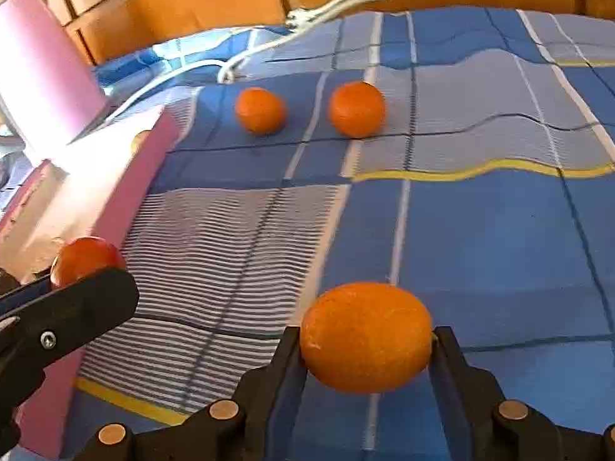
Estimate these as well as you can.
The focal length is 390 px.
how wide the larger orange mandarin at pixel (366, 334) is, in metres? No need to be exact. Answer in JSON.
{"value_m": 0.04}
Of the two, the pink kettle at pixel (50, 114) and the larger orange mandarin at pixel (366, 334), which one is farther back? Answer in JSON.
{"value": "pink kettle"}
